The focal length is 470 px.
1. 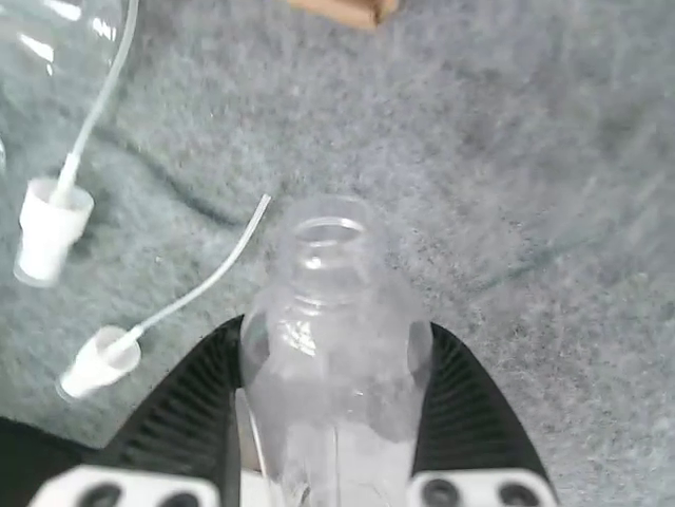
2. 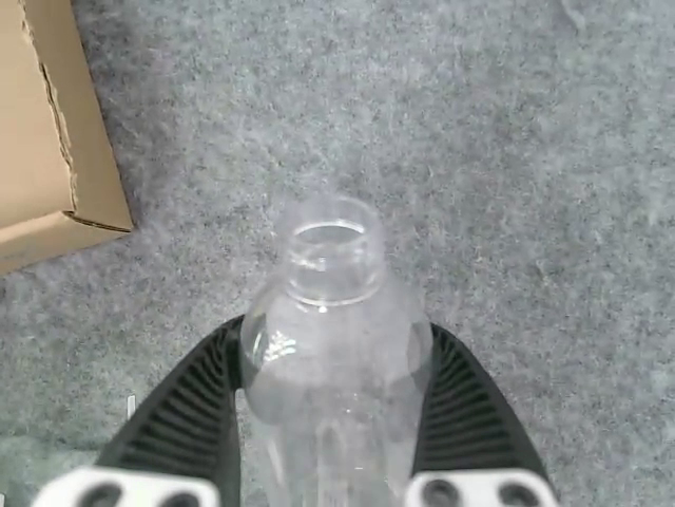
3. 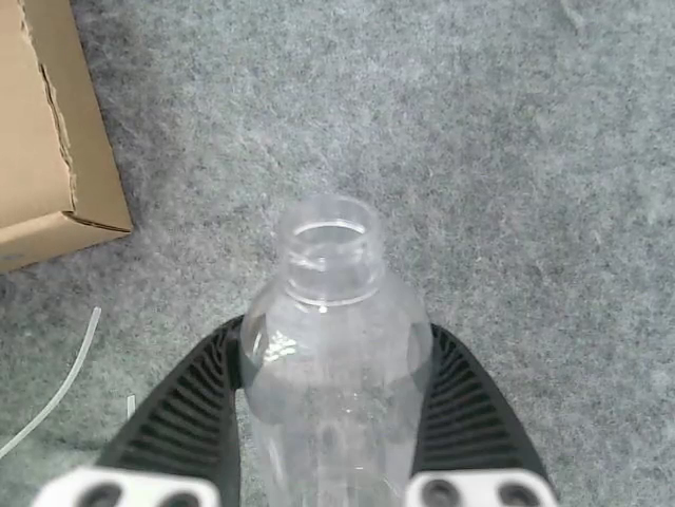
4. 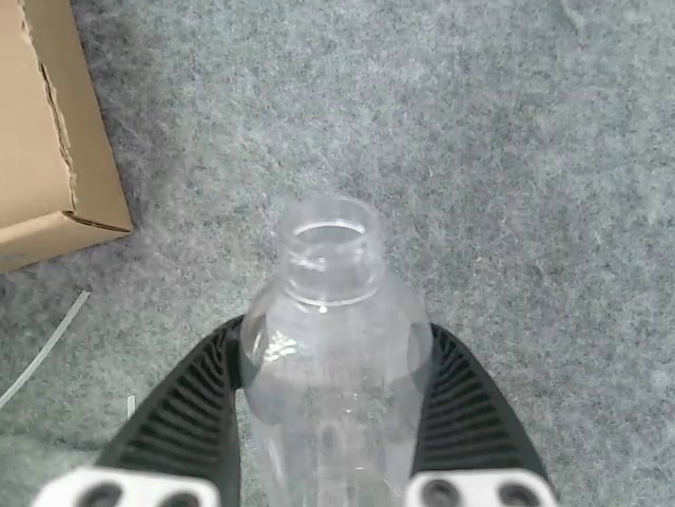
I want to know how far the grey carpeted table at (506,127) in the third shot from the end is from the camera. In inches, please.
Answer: 8.6 inches
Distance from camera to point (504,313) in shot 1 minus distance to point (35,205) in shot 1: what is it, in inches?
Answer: 1.5 inches
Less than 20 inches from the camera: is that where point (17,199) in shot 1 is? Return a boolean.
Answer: True
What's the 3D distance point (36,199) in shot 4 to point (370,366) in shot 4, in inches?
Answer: 7.3 inches
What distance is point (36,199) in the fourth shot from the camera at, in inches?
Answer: 8.5 inches
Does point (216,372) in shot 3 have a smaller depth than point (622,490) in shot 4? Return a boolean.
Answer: True
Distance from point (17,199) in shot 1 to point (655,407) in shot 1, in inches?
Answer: 12.4 inches
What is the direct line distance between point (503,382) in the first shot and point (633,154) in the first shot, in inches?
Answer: 4.8 inches
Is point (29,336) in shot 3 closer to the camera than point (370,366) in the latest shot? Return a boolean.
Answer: False
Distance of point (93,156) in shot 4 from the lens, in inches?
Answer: 7.5 inches
